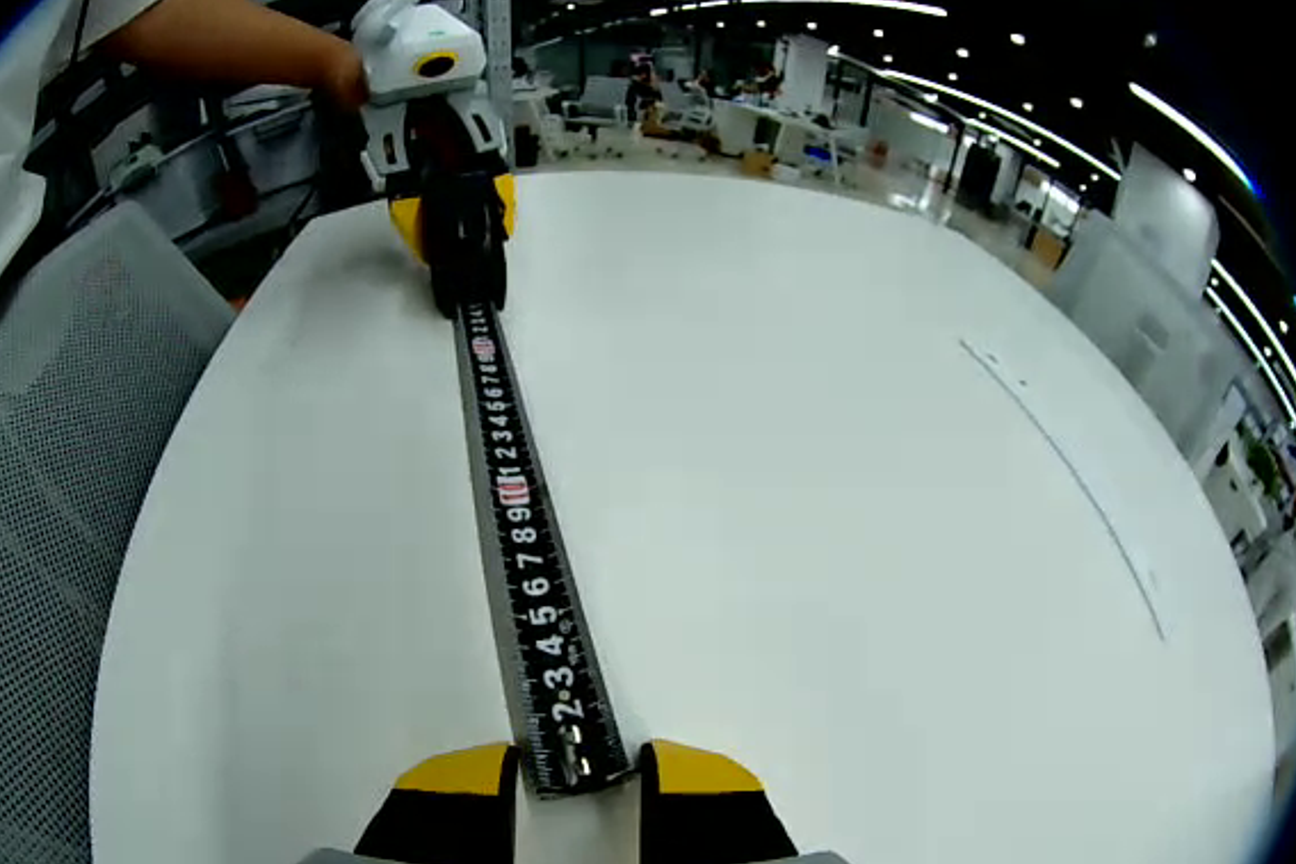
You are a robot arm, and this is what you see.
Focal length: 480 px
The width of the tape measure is 2.7 centimetres.
